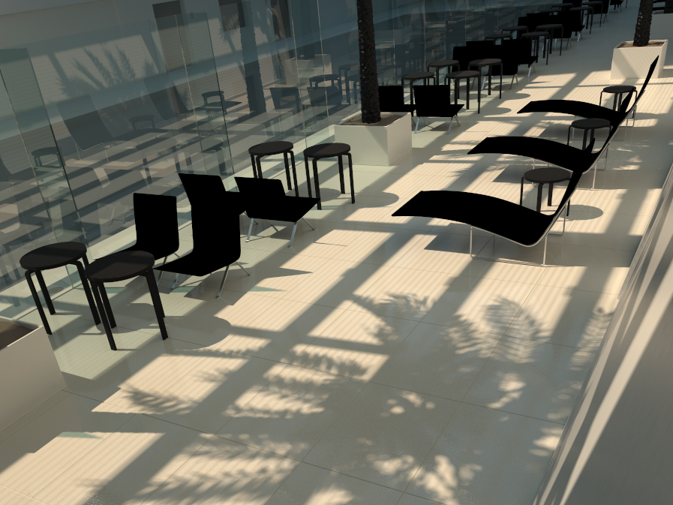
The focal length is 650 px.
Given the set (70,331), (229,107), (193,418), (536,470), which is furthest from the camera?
(229,107)

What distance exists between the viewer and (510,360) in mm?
5634

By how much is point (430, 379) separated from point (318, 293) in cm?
212

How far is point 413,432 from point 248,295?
10.2ft

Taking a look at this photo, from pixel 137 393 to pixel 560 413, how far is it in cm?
357

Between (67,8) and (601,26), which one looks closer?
(67,8)

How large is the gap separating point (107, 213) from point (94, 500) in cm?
475

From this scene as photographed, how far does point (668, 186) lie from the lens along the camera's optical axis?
5.94 metres

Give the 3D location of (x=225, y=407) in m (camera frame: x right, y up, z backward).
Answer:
(-0.93, -1.29, -5.36)

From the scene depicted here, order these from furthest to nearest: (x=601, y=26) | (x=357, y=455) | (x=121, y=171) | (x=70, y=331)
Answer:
(x=601, y=26), (x=121, y=171), (x=70, y=331), (x=357, y=455)

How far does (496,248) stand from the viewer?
311 inches

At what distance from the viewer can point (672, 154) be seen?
10602 mm

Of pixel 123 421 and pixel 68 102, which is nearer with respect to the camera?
pixel 123 421

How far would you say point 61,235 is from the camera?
7.69 metres

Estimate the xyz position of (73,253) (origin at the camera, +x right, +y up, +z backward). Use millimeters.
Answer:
(-2744, -8, -6888)

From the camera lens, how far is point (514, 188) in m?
9.84

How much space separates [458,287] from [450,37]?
41.1ft

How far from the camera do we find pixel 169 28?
919 cm

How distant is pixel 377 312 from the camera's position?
6.69m

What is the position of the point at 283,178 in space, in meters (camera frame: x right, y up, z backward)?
(-0.90, 1.23, -11.53)

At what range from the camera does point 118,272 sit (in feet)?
20.6

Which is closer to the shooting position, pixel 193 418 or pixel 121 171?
pixel 193 418

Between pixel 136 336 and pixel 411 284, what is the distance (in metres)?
2.97
